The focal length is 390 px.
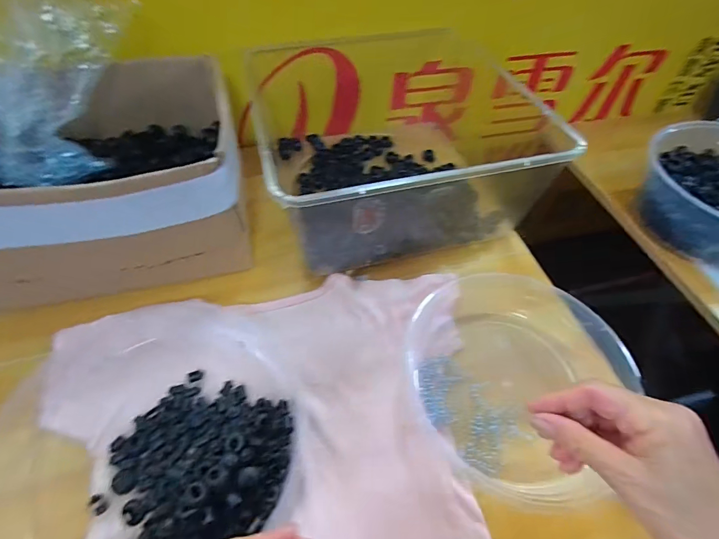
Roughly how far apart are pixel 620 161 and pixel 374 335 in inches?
24.55

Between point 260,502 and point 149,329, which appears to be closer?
point 260,502

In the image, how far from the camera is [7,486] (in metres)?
0.292

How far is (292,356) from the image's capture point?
37.2 cm

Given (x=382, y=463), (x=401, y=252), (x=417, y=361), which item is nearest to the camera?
(x=382, y=463)

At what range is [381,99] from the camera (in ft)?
1.929

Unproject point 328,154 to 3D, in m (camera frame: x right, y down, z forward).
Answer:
(-0.045, -0.169, 0.565)

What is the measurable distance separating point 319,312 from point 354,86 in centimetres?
35.5

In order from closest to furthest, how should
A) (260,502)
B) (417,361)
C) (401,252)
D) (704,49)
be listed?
(260,502) → (417,361) → (401,252) → (704,49)

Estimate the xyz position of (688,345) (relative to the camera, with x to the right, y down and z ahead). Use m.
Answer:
(0.625, 0.144, 0.732)

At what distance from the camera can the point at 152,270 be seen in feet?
1.310

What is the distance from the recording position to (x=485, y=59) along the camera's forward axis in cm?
100.5

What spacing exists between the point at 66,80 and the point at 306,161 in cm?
28.1

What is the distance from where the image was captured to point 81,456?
32.0 cm

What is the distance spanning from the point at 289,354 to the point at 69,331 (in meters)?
0.219

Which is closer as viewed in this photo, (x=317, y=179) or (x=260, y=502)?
(x=260, y=502)

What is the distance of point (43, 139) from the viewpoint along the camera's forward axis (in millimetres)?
417

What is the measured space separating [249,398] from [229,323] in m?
0.083

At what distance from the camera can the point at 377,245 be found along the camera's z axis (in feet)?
1.423

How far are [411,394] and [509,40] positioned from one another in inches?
38.49

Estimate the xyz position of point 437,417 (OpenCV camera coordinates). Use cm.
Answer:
(6.9, 13.1, 34.0)

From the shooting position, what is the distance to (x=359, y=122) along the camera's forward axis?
60.2 cm

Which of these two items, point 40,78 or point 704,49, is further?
point 704,49
